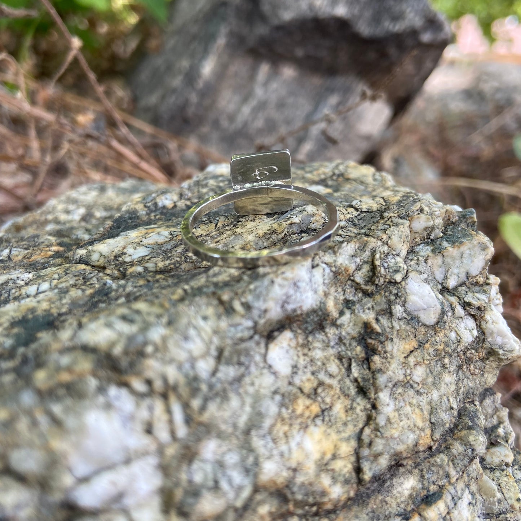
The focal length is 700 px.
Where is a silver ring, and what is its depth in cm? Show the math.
Position in the image: (260, 204)
Opposite edges: (181, 233), (321, 195)
Size in the image = √((321 − 181)² + (233 − 195)²) = 145 px
Real size ≈ 1.9 cm
Depth = focal length × real size / size in the image = 700 × 1.9 / 145 = 9.2 cm
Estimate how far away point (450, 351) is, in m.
0.08
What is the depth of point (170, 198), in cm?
9.8
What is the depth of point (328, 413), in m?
0.07
